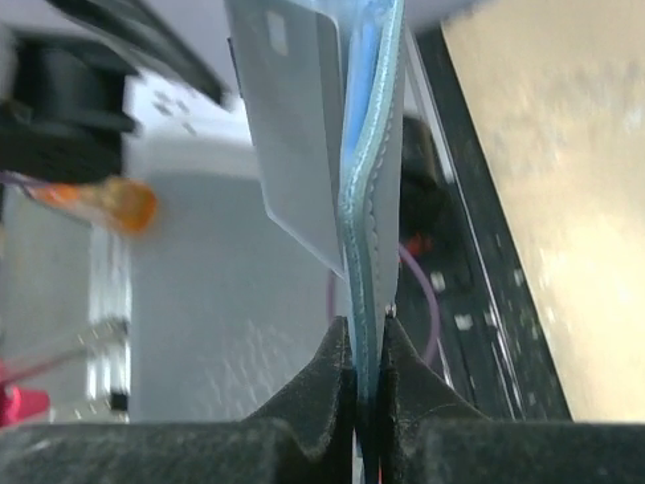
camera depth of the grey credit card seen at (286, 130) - 17 centimetres
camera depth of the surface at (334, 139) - 15 centimetres
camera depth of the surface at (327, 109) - 15 centimetres
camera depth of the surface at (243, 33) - 17 centimetres
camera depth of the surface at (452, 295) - 53 centimetres
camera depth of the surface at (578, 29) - 56 centimetres
